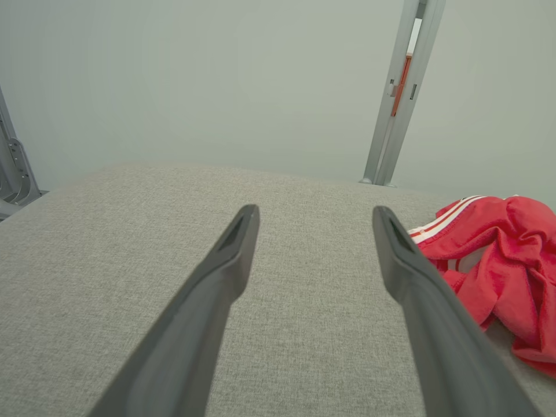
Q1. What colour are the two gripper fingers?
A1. The gripper fingers are dark grey.

Q2. Determine whether point x=488, y=244 is located at a distance greater than 400 mm from the camera. Yes or no?
A2. no

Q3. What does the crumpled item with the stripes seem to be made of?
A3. It seems to be made of soft fabric.

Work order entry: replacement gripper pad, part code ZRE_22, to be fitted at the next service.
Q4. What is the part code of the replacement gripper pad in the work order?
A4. The part code is ZRE_22.

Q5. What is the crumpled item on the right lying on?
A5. A grey speckled surface

Q6. From where this photo was taken, how far away is the garment at x=521, y=277? No need to be exact.
A6. 198 mm

